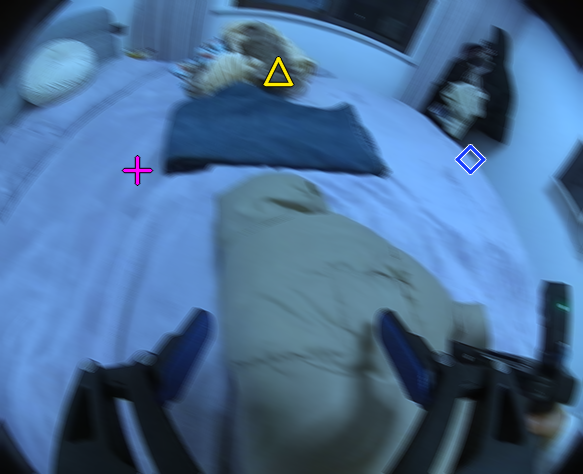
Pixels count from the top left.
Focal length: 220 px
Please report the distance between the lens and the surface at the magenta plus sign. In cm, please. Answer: 27
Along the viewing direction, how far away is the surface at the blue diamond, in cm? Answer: 75
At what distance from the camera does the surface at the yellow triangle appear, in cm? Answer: 44
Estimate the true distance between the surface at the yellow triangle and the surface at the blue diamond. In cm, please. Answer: 92
